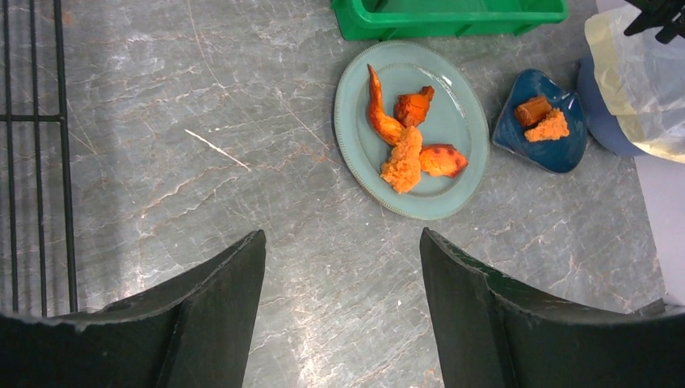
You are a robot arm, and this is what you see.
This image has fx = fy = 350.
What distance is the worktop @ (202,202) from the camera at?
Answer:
Roughly 32.2 centimeters.
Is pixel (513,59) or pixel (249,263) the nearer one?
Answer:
Pixel (249,263).
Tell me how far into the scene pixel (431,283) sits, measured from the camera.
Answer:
Roughly 13.1 centimeters.
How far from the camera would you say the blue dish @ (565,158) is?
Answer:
Roughly 52.0 centimeters.
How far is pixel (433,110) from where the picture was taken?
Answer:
Roughly 44.3 centimeters.
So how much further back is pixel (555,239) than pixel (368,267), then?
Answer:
Roughly 13.5 centimeters.
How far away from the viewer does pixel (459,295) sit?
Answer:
Roughly 10.0 centimeters.
